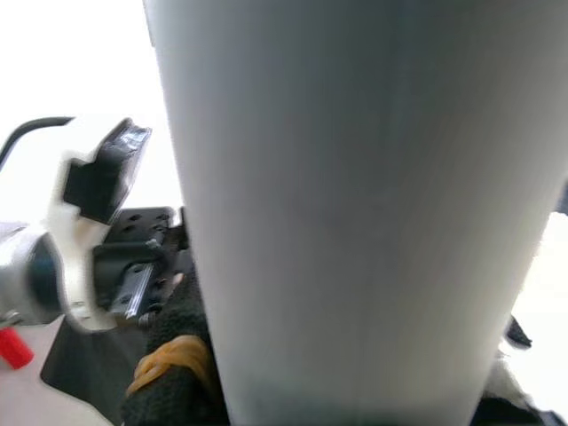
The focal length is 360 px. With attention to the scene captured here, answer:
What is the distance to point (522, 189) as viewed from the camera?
4.3 cm

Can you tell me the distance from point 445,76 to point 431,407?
0.172ft

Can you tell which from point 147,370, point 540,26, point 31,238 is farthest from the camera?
point 31,238

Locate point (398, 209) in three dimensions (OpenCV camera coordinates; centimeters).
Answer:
(1.3, 0.0, 4.3)

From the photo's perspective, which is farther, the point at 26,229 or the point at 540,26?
the point at 26,229

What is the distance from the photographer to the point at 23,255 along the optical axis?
7.50 inches

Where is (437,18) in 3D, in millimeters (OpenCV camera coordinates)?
(15, -18, 35)

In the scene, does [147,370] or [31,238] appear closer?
[147,370]

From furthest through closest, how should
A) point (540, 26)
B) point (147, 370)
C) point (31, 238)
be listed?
point (31, 238), point (147, 370), point (540, 26)

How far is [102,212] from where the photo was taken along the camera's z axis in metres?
0.166

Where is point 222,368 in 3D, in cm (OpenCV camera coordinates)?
(-1.1, 2.8, 6.2)

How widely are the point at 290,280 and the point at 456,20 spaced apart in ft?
0.115

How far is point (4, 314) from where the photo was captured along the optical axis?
0.648 feet

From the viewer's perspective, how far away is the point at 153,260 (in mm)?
155

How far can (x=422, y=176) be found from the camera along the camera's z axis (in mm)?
41

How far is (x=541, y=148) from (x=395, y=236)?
19 millimetres

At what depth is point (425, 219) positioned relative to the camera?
4.3cm

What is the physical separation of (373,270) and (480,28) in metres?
0.029

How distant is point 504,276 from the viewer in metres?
0.050

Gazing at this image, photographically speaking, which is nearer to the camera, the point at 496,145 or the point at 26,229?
the point at 496,145

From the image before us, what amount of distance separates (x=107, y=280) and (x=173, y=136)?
0.420 ft

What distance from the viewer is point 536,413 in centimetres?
6.4
